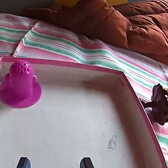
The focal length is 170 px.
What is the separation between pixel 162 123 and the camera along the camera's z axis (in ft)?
0.80

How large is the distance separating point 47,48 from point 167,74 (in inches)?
12.50

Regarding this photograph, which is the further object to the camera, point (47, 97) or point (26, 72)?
point (47, 97)

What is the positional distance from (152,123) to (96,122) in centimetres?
10.7

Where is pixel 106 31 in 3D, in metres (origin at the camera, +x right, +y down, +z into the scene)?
(0.057, -0.127, 0.401)

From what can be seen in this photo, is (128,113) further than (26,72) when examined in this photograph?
Yes

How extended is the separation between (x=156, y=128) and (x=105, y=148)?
0.12 metres

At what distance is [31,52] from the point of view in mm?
289

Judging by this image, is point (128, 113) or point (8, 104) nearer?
point (8, 104)

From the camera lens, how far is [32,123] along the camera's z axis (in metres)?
0.18

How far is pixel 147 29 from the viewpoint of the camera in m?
0.46

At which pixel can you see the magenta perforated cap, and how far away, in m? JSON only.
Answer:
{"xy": [19, 87], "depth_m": 0.191}

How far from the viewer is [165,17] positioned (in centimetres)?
56.5

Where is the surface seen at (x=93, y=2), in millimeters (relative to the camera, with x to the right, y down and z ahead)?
(28, -189, 368)

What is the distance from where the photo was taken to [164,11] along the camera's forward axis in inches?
23.46

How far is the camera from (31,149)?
15.7 centimetres

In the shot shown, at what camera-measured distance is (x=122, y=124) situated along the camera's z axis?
0.23 metres

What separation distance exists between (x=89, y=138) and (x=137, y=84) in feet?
0.59
